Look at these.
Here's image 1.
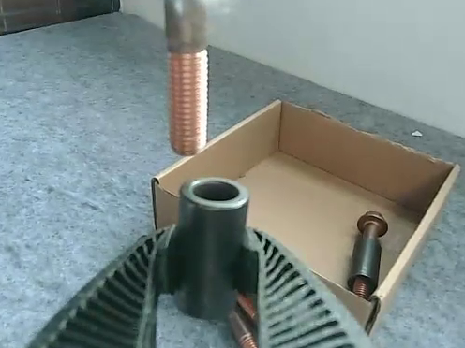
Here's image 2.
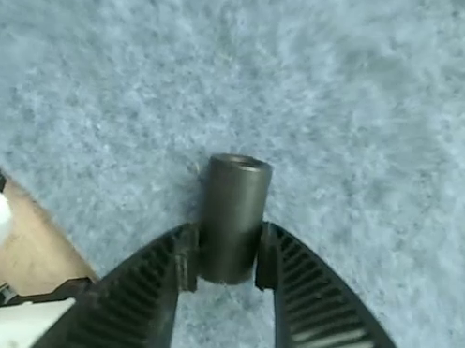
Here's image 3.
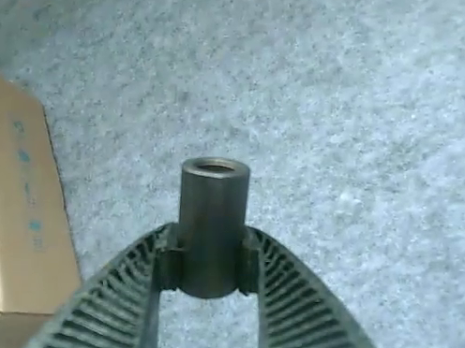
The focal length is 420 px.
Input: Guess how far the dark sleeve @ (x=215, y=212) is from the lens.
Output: That's 4.1 in.
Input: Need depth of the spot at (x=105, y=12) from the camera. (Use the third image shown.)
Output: Maybe 11.4 in.
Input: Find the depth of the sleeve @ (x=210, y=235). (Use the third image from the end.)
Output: It's 4.3 in away.
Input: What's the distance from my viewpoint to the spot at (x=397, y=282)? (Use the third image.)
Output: It's roughly 6.5 in from the lens.
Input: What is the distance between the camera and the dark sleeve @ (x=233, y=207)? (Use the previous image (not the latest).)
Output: 4.4 in from the camera.
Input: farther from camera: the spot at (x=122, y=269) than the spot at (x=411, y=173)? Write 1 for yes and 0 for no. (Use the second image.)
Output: 0
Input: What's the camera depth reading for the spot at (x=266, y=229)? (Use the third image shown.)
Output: Approximately 7.6 in.
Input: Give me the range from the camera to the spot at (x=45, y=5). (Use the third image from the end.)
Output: I'd estimate 25.9 in.
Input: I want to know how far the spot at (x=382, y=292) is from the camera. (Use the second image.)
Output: Close to 5.1 in.
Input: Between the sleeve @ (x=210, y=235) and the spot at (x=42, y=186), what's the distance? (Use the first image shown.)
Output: It comes to 10.6 in.
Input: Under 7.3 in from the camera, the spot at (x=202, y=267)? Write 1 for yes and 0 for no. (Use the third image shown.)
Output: 1
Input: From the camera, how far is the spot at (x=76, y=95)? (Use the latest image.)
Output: About 10.8 in from the camera.
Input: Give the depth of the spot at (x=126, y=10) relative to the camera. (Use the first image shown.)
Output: I'd estimate 28.4 in.
